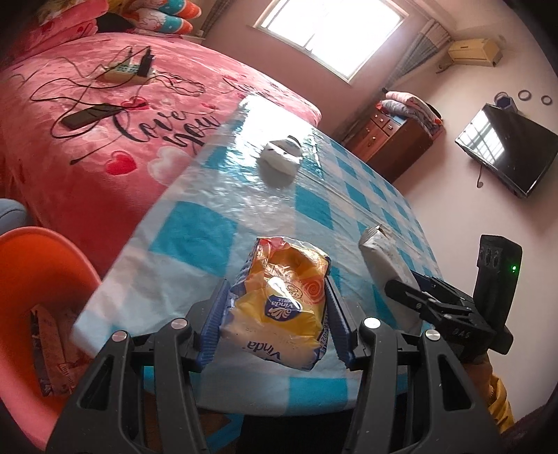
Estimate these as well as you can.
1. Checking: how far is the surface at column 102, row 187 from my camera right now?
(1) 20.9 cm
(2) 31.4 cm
1
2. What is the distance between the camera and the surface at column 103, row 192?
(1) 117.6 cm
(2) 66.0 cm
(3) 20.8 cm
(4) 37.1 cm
3
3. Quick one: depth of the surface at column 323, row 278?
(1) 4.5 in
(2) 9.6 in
1
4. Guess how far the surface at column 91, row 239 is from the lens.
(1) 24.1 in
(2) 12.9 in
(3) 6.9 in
3
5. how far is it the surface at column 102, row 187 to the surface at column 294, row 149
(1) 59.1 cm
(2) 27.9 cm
2
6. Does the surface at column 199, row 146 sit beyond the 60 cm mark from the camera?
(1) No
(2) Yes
1
